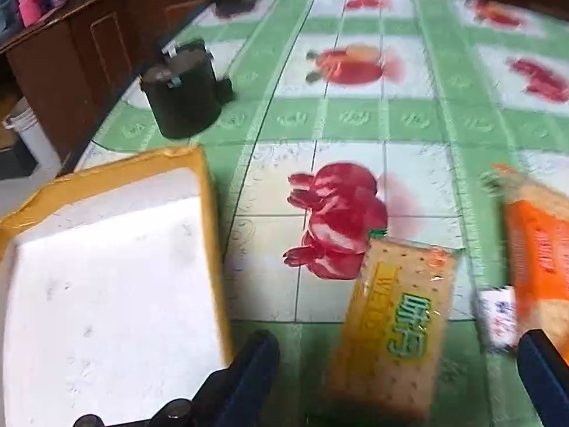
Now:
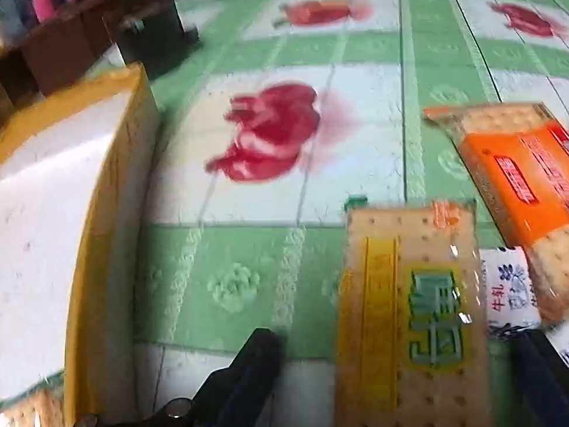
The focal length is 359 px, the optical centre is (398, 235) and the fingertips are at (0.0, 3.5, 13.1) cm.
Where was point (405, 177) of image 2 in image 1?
[472, 275]
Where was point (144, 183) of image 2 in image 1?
[222, 275]
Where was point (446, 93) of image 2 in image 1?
[492, 182]
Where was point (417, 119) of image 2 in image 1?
[472, 215]
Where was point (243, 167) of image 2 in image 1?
[326, 262]
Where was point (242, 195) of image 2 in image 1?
[332, 292]
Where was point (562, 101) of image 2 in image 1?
out of view
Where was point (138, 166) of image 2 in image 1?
[217, 259]
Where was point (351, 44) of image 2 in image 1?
[393, 114]
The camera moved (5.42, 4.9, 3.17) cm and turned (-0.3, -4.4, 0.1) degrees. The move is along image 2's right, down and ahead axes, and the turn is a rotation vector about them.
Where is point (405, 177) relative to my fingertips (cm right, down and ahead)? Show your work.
Match in image 1: (472, 275)
Lens distortion: small
With the camera's turn undone = (472, 275) rotated by (0.3, 4.4, -0.1) degrees = (501, 274)
Disparity in y = 274 − 177 = 97 px
Pixels from centre = 274 − 235 = 39 px
Depth = (focal length × move down − pixels from centre × move ahead) ÷ disparity = (359 × 4.9 − 39 × 3.17) ÷ 97 = (1759.1 − 123.63) ÷ 97 = 1635.47 ÷ 97 = 16.9 cm
Right of the camera = (x − centre x) × depth ÷ focal length = (405 − 398) × 16.9 ÷ 359 = 0.3 cm
Down from the camera = (y − centre y) × depth ÷ focal length = (177 − 235) × 16.9 ÷ 359 = -2.7 cm
Offset = (right, down, depth) − fingertips = (0.3, -2.7, 16.9) − (0.0, 3.5, 13.1) = (0.3, -6.2, 3.8) cm
Between the fingers? no
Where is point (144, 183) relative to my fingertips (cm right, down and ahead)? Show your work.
Match in image 1: (222, 275)
Lens distortion: too large to triangulate
Depth by eye ≈ 15.1 cm
Right of the camera ≈ -13.3 cm
Down from the camera ≈ -2.7 cm
Offset = (right, down, depth) − fingertips = (-13.3, -2.7, 15.1) − (0.0, 3.5, 13.1) = (-13.3, -6.2, 2.0) cm
Between the fingers? no
